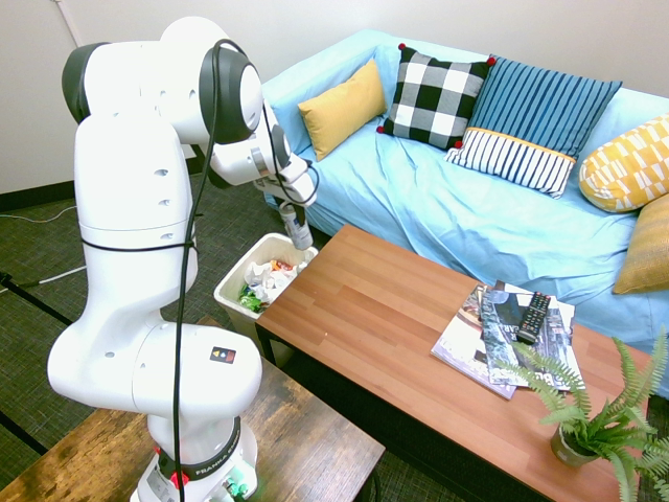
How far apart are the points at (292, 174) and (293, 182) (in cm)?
2.2
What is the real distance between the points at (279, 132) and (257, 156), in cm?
6.9
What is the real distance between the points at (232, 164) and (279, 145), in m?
0.102
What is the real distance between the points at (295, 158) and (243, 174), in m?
0.164
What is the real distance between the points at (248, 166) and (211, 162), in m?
0.086
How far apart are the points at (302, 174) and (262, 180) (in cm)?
13.6
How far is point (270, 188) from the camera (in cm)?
105.9
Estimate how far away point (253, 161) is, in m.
0.839
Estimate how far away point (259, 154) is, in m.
0.835
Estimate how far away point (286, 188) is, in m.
1.004
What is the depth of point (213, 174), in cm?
82.3
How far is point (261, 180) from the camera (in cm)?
105.8
